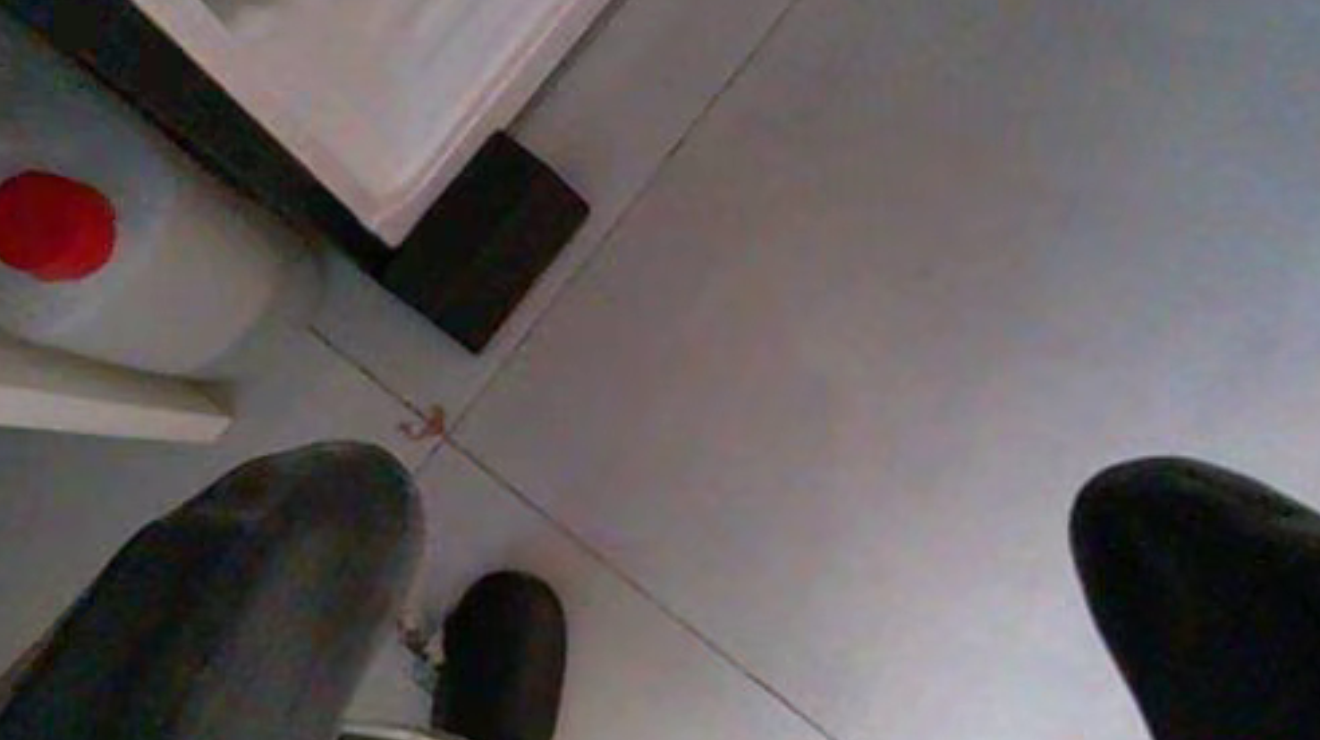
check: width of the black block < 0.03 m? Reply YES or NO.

NO

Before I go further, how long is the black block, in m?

From one end to the other, the black block is roughly 0.111 m.

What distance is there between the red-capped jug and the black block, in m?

Measured point to point, the red-capped jug and the black block are 0.258 m apart.

